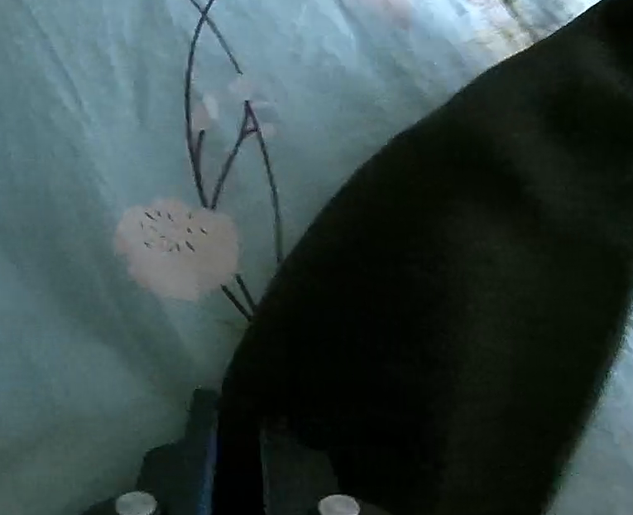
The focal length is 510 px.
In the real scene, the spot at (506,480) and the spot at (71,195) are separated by 6.1 inches, point to point.
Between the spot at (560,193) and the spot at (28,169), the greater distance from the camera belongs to the spot at (560,193).
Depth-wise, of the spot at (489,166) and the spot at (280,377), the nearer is the spot at (280,377).
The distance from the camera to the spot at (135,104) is 5.7 inches.
